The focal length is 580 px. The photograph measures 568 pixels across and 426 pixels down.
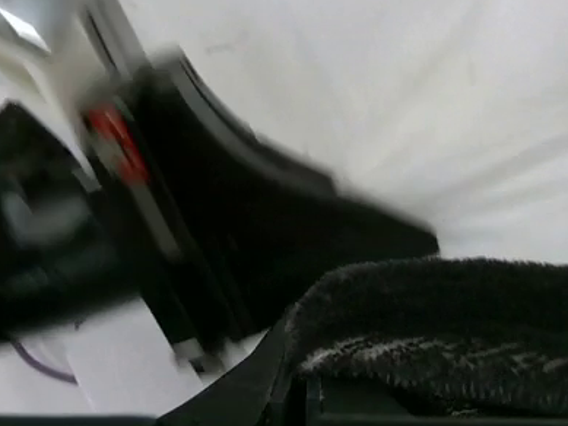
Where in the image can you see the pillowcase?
[540,323]

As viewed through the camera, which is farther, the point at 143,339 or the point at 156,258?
the point at 143,339

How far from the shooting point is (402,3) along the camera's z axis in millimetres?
415

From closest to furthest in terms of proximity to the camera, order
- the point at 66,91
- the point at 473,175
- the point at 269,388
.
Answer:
the point at 269,388 < the point at 66,91 < the point at 473,175

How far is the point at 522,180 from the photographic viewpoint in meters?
0.356

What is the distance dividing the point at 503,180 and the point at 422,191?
54 millimetres

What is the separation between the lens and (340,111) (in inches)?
16.80

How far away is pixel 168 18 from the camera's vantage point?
527mm

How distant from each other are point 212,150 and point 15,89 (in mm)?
58

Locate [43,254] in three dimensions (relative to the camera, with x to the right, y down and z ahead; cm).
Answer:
(-7.8, 1.4, 19.1)

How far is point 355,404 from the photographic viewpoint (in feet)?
0.263

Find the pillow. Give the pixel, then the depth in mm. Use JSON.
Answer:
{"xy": [510, 60], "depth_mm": 370}

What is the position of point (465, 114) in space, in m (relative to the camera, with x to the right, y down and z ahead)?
(0.122, -0.066, 0.380)

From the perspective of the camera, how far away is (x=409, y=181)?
15.44 inches

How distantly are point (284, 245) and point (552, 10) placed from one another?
271 mm

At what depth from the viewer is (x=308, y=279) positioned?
0.702ft

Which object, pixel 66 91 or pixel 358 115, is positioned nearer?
pixel 66 91

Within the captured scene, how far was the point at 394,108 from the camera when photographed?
15.97 inches

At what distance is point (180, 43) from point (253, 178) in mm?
357
